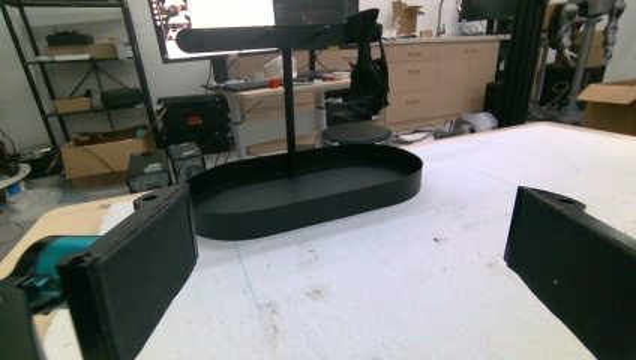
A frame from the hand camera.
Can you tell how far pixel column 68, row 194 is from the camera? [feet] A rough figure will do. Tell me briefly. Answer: The camera is 7 feet from pixel column 68, row 194.
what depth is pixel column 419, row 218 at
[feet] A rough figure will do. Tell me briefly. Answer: Close to 1 foot.
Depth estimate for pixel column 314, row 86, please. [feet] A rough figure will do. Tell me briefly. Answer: That's 5 feet.
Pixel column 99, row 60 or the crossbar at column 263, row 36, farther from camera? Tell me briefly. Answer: Pixel column 99, row 60 is more distant.
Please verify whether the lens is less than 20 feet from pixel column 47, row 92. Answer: yes
